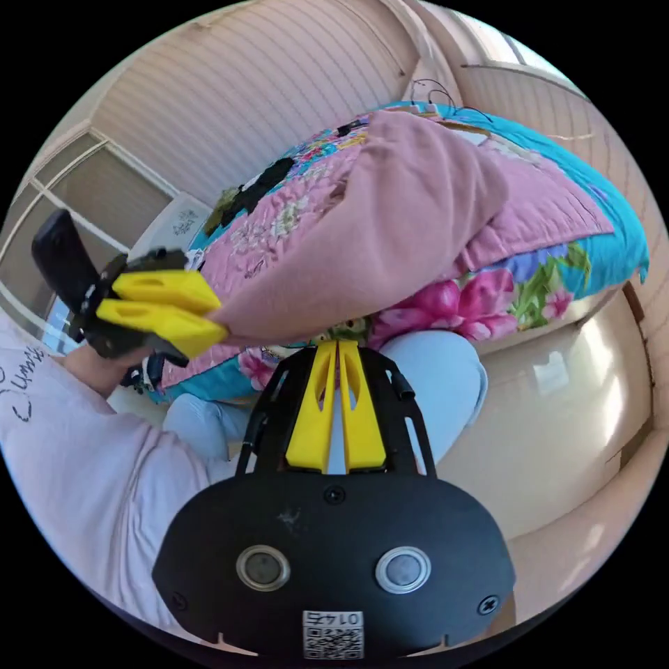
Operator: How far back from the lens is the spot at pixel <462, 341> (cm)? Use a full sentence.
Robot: From the viewpoint of this photo, the spot at pixel <462, 341> is 24.2 cm away.
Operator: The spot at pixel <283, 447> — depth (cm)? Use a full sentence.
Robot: The spot at pixel <283, 447> sits 6.2 cm from the camera.
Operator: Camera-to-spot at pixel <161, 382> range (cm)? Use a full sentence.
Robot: Along the camera's viewing axis, the spot at pixel <161, 382> is 76.9 cm out.
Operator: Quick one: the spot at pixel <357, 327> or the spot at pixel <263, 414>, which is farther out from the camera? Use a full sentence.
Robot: Comparing how far the spot at pixel <263, 414> and the spot at pixel <357, 327> are from the camera, the farther is the spot at pixel <357, 327>.
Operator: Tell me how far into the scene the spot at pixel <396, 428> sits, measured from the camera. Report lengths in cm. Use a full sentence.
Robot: The spot at pixel <396, 428> has a depth from the camera of 6.8 cm.
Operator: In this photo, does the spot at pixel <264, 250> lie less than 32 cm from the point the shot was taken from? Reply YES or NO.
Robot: NO.
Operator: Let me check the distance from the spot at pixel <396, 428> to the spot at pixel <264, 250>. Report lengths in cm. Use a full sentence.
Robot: The direct distance between the spot at pixel <396, 428> and the spot at pixel <264, 250> works out to 63.5 cm.
